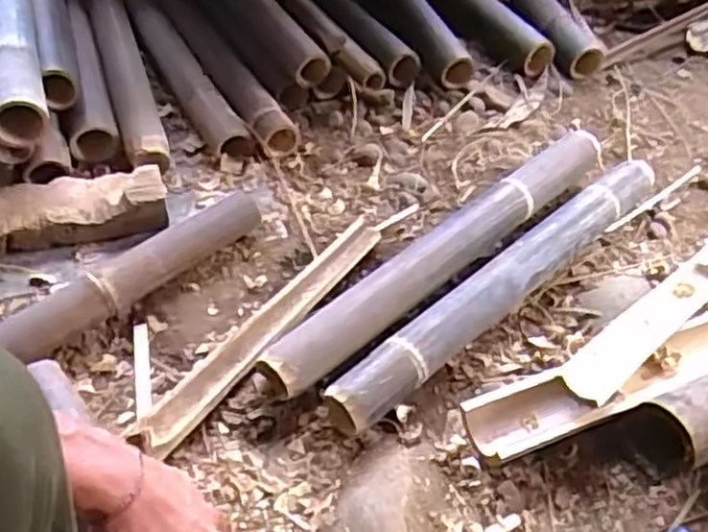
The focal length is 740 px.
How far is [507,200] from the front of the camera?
954 millimetres

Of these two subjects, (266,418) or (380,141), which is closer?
(266,418)

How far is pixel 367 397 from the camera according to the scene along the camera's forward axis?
745 millimetres

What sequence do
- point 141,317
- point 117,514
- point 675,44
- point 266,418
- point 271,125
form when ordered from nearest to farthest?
point 117,514, point 266,418, point 141,317, point 271,125, point 675,44

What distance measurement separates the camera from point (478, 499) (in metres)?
0.718

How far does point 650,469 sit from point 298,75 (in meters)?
0.726

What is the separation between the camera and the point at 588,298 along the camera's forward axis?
3.016ft

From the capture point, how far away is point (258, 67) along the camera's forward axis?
1.234 meters

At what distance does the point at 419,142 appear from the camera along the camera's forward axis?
112.8 cm

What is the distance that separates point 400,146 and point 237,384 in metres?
0.488

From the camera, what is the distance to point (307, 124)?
3.796 ft

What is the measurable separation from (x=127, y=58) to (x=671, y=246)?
0.884 meters

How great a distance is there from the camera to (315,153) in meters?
1.107

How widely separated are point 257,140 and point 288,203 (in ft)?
0.383

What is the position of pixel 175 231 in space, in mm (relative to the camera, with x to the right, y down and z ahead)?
(-216, -41, 900)

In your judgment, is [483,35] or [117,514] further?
[483,35]

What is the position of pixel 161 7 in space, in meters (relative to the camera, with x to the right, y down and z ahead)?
(-0.321, -0.431, 1.242)

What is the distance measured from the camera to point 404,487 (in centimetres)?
71.0

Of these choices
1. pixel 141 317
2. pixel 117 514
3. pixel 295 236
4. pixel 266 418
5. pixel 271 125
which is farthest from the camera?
pixel 271 125

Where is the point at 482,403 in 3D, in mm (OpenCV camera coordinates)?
(132, 142, 766)

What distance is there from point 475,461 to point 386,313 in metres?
0.196

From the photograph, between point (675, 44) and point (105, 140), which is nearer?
point (105, 140)

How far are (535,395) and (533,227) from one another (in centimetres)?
26.7
